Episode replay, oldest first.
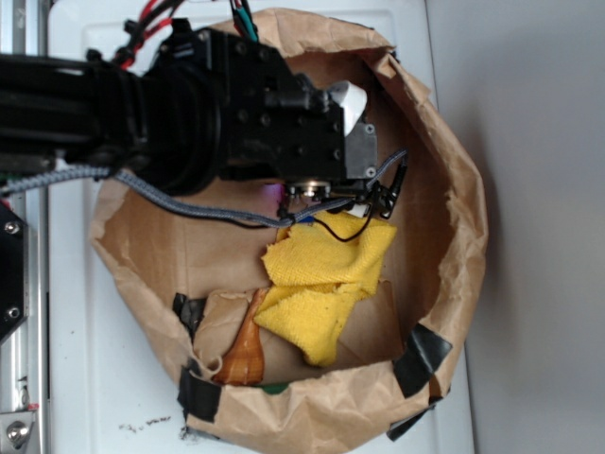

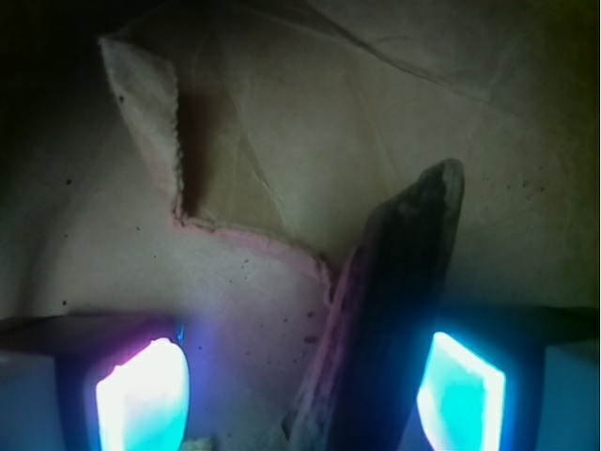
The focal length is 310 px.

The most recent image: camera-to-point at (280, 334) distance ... 6.1cm
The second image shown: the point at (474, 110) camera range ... 6.7cm
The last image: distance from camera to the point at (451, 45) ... 6.6cm
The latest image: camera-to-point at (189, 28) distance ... 6.8cm
